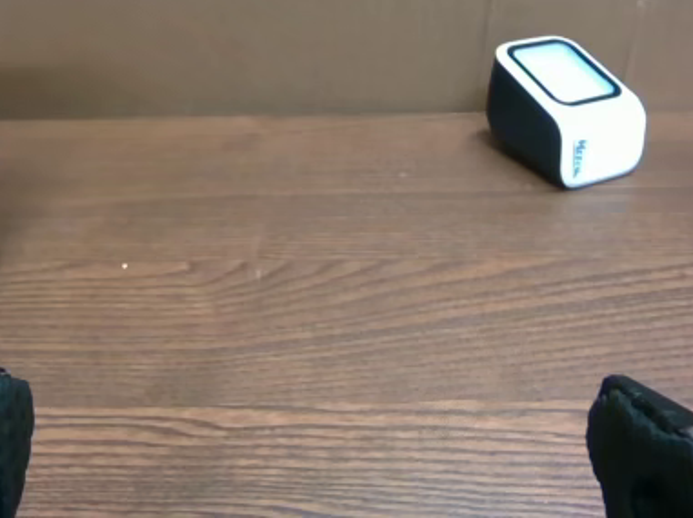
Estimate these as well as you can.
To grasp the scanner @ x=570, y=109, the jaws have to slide right.
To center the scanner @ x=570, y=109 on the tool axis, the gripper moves 208 millimeters to the right and 73 millimeters down.
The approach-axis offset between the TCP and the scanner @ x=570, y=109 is 373 millimeters.
